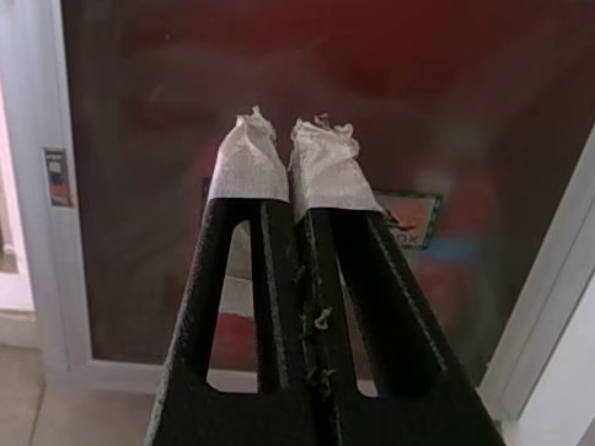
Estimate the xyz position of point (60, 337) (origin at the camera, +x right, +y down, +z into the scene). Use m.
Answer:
(-0.328, 0.156, 1.066)

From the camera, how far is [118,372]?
1120mm

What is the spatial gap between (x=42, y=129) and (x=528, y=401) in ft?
2.386

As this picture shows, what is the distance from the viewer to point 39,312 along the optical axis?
1029 mm

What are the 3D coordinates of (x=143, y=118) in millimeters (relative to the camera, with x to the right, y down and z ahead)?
(-168, -112, 831)

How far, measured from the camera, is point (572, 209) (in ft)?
2.953

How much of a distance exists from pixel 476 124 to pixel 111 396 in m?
0.777

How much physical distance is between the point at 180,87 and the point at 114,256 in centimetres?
26.5

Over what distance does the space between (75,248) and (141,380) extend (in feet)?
0.883

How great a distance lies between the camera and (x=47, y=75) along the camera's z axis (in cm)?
79.0

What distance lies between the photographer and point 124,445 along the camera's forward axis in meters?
1.250

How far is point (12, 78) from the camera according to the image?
31.18 inches

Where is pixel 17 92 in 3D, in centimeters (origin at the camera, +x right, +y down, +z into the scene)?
(-29.7, -13.7, 80.3)

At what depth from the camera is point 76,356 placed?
1096 millimetres

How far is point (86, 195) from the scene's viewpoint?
90.3 centimetres

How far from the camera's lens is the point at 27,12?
742 mm

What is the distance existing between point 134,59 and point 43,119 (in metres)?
0.129
